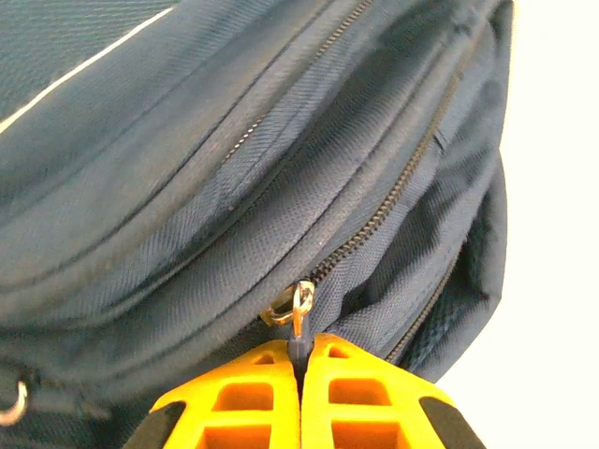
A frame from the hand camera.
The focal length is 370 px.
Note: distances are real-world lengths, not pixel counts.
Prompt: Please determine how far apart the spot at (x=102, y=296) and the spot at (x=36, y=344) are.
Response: ~0.8 inches

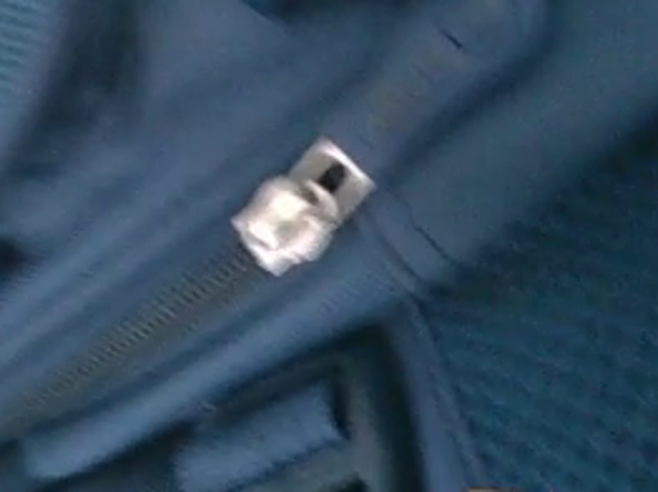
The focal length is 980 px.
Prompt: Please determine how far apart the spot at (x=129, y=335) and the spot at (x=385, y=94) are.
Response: ~2.1 inches

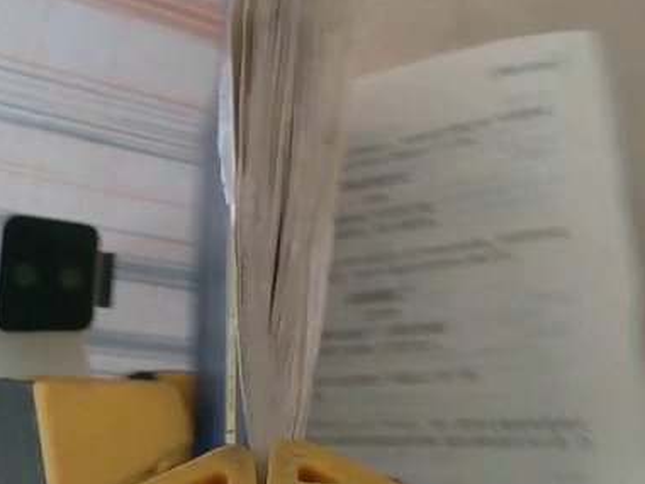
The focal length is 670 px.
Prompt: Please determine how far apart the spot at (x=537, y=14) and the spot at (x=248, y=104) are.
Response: ~10.2 inches

